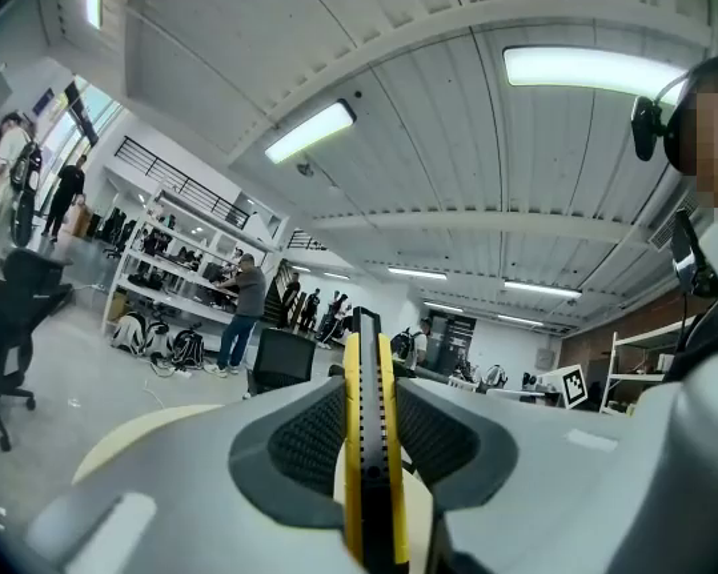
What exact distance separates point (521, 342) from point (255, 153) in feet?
22.79

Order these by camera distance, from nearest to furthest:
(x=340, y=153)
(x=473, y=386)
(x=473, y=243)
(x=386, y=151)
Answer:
(x=386, y=151) → (x=340, y=153) → (x=473, y=243) → (x=473, y=386)

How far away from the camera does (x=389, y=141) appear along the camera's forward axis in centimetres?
163.6

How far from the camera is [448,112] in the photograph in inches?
45.01

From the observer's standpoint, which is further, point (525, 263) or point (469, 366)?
point (469, 366)

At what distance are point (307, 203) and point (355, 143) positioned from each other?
1860 mm

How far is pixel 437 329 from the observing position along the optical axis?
16.611ft

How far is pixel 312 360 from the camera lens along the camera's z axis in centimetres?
169.8

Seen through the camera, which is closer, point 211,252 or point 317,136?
point 317,136

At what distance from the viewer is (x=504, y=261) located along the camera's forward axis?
2.87 metres

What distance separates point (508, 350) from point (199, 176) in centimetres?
1162.3

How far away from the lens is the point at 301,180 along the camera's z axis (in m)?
2.76

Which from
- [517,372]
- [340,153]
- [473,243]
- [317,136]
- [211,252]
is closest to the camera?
[317,136]

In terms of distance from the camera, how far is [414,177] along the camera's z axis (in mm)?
1993

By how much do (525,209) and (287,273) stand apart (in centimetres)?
550.3

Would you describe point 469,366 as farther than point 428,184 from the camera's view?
Yes

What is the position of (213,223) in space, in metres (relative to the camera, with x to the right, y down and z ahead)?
(-2.160, -0.928, 2.547)

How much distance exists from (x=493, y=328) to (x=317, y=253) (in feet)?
16.77

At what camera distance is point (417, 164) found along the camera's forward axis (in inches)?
70.51

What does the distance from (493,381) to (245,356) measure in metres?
4.83

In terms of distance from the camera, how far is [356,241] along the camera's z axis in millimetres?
4241

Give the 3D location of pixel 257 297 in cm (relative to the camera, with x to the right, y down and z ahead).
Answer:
(-132.8, 14.6, 249.5)

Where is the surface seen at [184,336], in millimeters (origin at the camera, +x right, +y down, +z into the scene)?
(-2136, 619, 2008)
